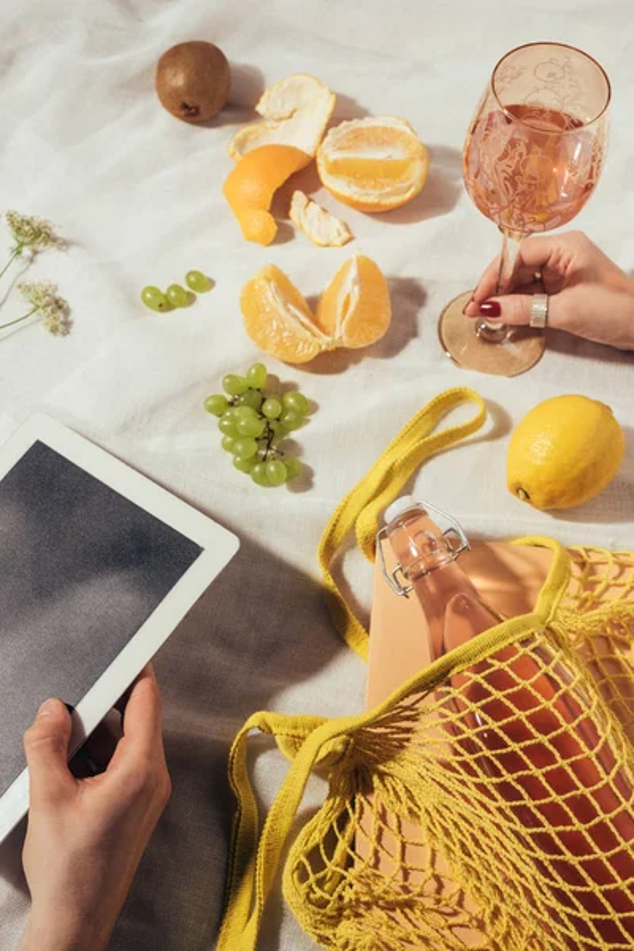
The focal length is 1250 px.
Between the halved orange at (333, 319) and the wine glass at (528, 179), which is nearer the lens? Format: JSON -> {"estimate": "wine glass"}
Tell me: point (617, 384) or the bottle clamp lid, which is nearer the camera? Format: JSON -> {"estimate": "bottle clamp lid"}
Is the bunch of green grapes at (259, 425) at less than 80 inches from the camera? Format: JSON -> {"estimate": true}
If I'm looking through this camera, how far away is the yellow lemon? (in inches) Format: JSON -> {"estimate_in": 28.9}
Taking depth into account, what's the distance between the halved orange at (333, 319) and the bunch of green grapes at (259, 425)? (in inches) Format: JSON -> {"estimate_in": 3.6}
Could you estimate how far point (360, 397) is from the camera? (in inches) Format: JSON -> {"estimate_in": 32.6}
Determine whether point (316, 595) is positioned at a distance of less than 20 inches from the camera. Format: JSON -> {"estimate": false}
